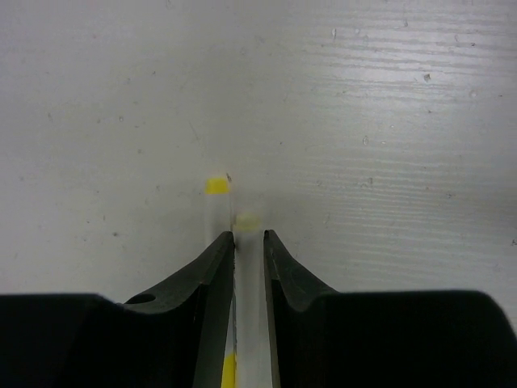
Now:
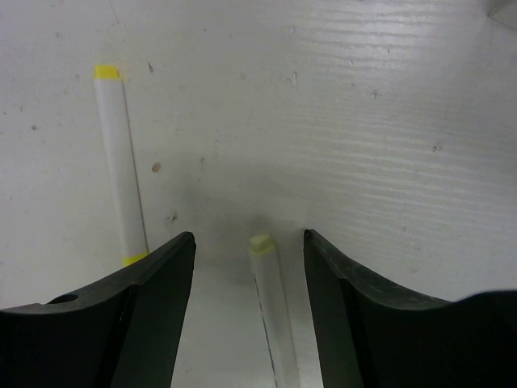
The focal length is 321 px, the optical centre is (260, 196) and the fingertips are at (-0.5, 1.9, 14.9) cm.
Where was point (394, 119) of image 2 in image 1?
[471, 216]
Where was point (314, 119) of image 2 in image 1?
[391, 219]
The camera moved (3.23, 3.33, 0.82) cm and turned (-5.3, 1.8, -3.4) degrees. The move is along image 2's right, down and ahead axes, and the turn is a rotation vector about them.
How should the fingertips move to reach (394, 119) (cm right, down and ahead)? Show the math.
In image 1: (471, 216)
Lens distortion: small
Without the rotation = (471, 216) rotated by (5.3, -1.8, 3.4) degrees = (456, 198)
Parallax in y = 198 − 119 = 79 px
Pixels from centre = 198 − 196 = 2 px
Depth = (focal length × move down − pixels from centre × move ahead) / parallax = (321 × 3.33 − 2 × 0.82) / 79 = (1068.93 − 1.64) / 79 = 1067.29 / 79 = 13.5 cm
Right of the camera = (x − centre x) × depth / focal length = (394 − 260) × 13.5 / 321 = 5.6 cm
Down from the camera = (y − centre y) × depth / focal length = (119 − 196) × 13.5 / 321 = -3.2 cm
From the fingertips = (right, down, depth) − fingertips = (5.6, -3.2, 13.5) − (-0.5, 1.9, 14.9) = (6.1, -5.1, -1.4) cm
Between the fingers? no
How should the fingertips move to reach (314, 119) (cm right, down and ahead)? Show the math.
In image 1: (391, 219)
Lens distortion: small
Without the rotation = (391, 219) rotated by (5.3, -1.8, 3.4) degrees = (378, 196)
Parallax in y = 196 − 119 = 77 px
Pixels from centre = 196 − 196 = 0 px
Depth = (focal length × move down − pixels from centre × move ahead) / parallax = (321 × 3.33 − 0 × 0.82) / 77 = (1068.93 − 0) / 77 = 1068.93 / 77 = 13.9 cm
Right of the camera = (x − centre x) × depth / focal length = (314 − 260) × 13.9 / 321 = 2.3 cm
Down from the camera = (y − centre y) × depth / focal length = (119 − 196) × 13.9 / 321 = -3.3 cm
From the fingertips = (right, down, depth) − fingertips = (2.3, -3.3, 13.9) − (-0.5, 1.9, 14.9) = (2.8, -5.2, -1.0) cm
Between the fingers? no
